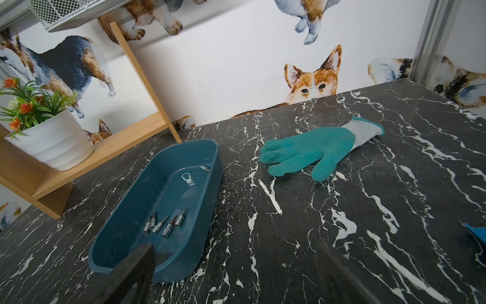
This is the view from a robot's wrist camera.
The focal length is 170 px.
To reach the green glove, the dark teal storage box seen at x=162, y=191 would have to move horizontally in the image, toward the right.
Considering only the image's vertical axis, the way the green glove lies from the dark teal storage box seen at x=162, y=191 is up.
